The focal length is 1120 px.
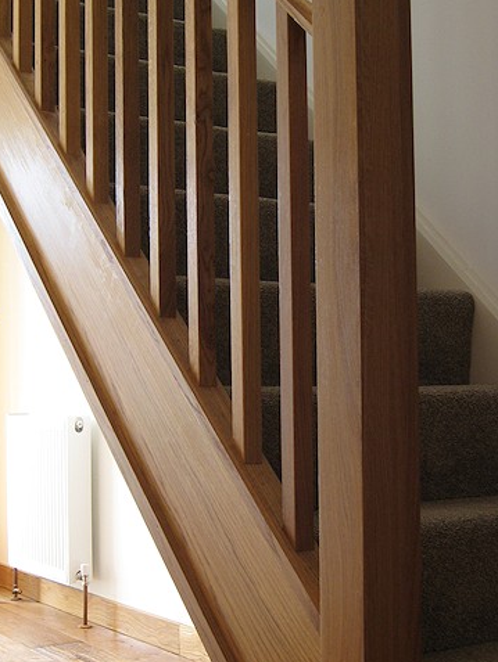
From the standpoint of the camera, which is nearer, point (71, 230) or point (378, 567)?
point (378, 567)

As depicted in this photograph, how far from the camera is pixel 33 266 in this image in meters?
2.29

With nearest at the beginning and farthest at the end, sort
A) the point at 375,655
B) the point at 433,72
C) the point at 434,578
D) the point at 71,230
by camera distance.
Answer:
1. the point at 375,655
2. the point at 434,578
3. the point at 71,230
4. the point at 433,72

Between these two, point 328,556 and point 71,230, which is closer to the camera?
point 328,556

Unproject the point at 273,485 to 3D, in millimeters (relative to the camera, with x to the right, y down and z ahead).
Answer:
(35, 219, 1576)

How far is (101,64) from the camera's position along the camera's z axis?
6.77ft

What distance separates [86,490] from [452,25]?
2.24 metres

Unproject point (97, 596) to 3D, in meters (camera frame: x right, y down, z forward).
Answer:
(-0.56, 0.98, 4.11)

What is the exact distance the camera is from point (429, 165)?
2683 mm

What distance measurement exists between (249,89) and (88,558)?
110 inches

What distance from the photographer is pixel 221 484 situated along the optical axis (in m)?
1.64

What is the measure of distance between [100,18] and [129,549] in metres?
2.29

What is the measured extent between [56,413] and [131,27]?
2.57 metres

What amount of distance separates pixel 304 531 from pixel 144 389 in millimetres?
483

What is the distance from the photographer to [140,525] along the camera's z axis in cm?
386

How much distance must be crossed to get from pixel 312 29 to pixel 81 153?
85 cm

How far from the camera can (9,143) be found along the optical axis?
7.98 ft

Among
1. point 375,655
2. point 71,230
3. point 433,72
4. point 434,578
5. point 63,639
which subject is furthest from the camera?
point 63,639

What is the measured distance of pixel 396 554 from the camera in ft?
4.35

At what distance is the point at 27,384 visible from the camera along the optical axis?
457 cm

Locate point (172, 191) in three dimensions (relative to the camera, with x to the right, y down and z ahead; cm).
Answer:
(-12, -23, 184)

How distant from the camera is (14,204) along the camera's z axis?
2.41m

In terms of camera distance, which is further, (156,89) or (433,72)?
(433,72)
